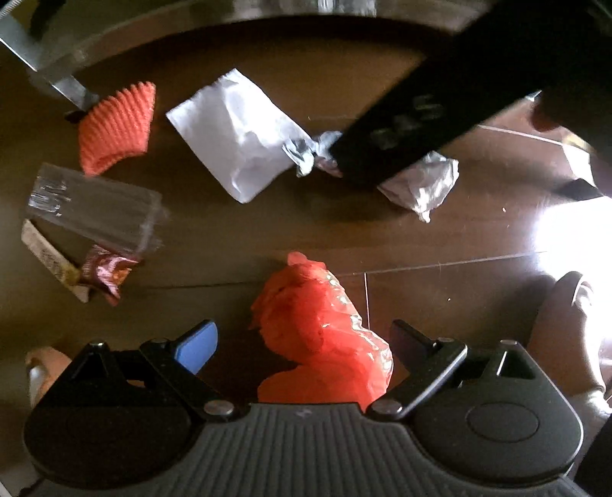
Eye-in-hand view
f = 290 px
10in: is the crumpled red plastic bag at (321, 332) farther than that from the camera? (Y/N)
N
How far is it from the crumpled red plastic bag at (321, 332) over to the dark wooden floor at (440, 237)?
That's roughly 5.8in.
What's the z-distance of the dark wooden floor at (440, 237) from the camera?
It's about 9.4in away.
For this image, determine the depth of the point at (101, 67).
9.0in or so.
What's the z-distance of the white paper sheet at (233, 133) from the camera?
Somewhere near 8.7in.
What's the 3D distance the white paper sheet at (233, 133) to the point at (141, 309)?
It's about 6.9in.
Quick one: the point at (253, 263) nearer the lens than the point at (170, 424)? (Y/N)
N
